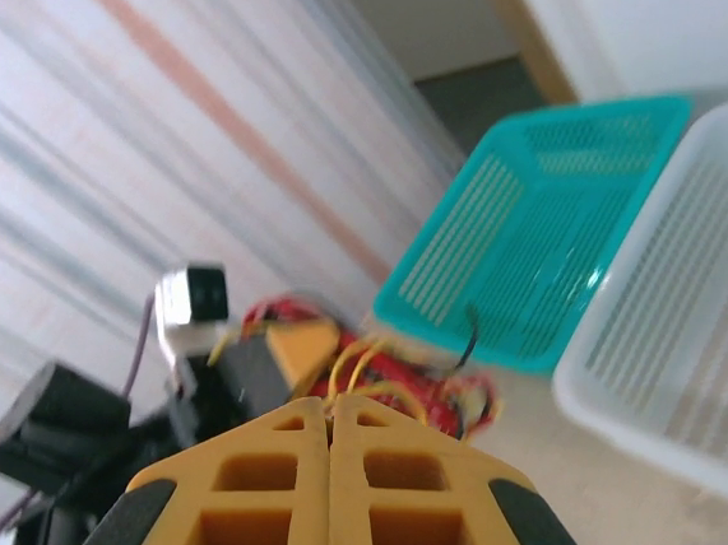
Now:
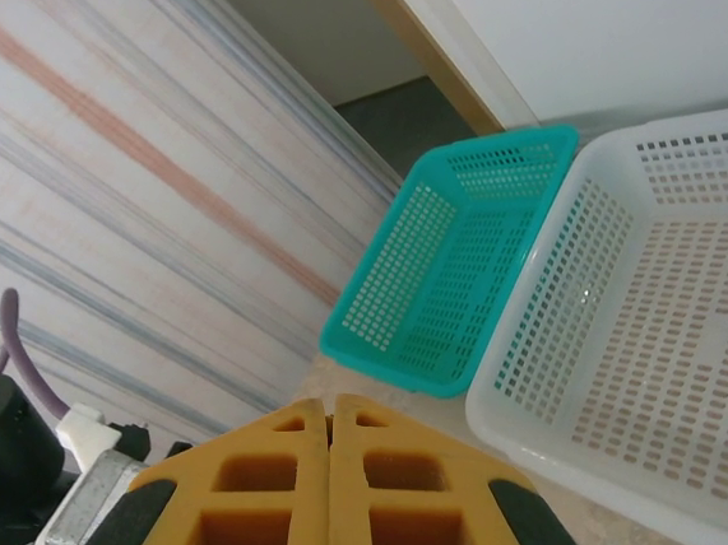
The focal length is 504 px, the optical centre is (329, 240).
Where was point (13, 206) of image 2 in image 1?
[65, 133]
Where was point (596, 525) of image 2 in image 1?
[693, 530]
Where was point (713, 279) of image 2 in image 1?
out of view
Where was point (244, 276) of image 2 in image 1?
[290, 236]
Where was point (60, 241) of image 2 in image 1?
[109, 175]
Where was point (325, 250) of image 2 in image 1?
[375, 219]
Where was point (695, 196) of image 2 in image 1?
out of view
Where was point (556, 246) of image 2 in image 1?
[662, 222]
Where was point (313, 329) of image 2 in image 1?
[353, 300]
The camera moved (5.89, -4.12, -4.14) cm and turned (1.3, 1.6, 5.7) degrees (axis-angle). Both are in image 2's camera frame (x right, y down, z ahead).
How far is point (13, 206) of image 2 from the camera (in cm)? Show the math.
In image 1: (65, 133)
Lens distortion: small
Without the rotation = (65, 133) rotated by (-1.3, -1.6, -5.7) degrees = (39, 171)
Disparity in y = 171 - 206 = -35 px
Pixels from centre = 171 - 240 = -69 px
Depth = (focal length · move down - pixels from centre · move ahead) / disparity = (504 · (-4.12) - (-69) · (-4.14)) / (-35) = (-2076.48 - 285.66) / (-35) = -2362.14 / (-35) = 67.5 cm
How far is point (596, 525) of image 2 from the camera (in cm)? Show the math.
In image 1: (693, 530)
Lens distortion: small
Without the rotation = (693, 530) rotated by (-1.3, -1.6, -5.7) degrees = (703, 502)
Disparity in x = 703 - 596 = 107 px
Pixels from centre = 703 - 329 = 374 px
Depth = (focal length · move right - pixels from centre · move ahead) / disparity = (504 · 5.89 - 374 · (-4.14)) / 107 = (2968.56 - (-1548.36)) / 107 = 4516.92 / 107 = 42.2 cm
